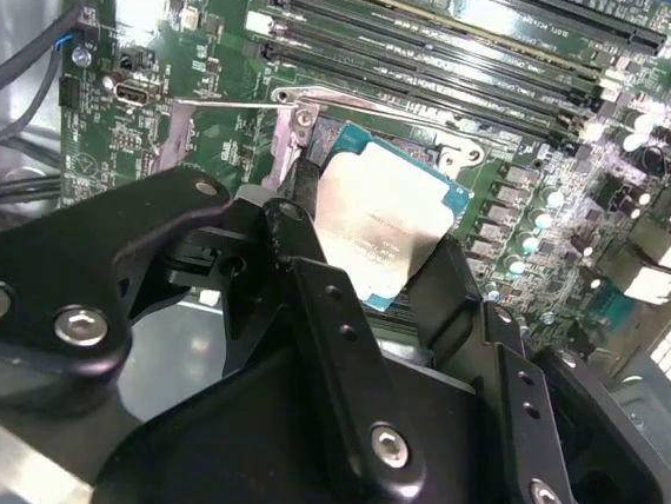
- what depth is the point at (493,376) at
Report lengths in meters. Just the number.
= 0.093
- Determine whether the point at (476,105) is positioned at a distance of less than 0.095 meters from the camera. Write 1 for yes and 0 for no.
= 0
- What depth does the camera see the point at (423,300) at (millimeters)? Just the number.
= 144
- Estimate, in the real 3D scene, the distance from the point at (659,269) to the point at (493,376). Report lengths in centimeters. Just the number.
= 18.2
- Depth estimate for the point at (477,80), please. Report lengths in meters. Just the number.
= 0.204
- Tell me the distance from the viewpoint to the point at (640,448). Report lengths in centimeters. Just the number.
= 9.1
